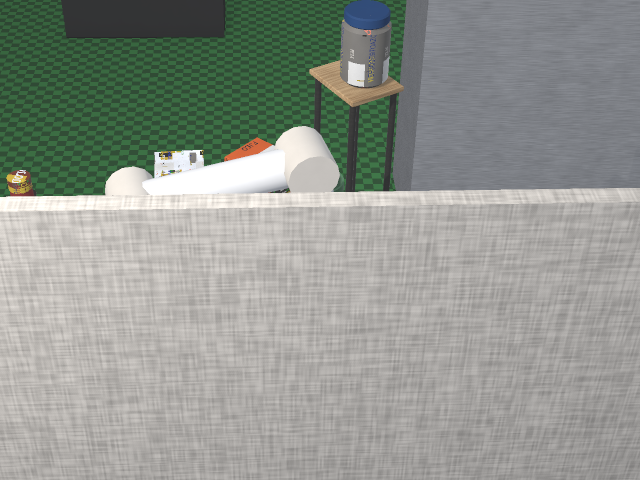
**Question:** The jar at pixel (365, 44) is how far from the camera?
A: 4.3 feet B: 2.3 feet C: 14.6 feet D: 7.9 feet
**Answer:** A

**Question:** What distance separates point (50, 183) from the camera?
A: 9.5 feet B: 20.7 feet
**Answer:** A

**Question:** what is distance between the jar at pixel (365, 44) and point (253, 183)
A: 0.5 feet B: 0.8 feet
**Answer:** B

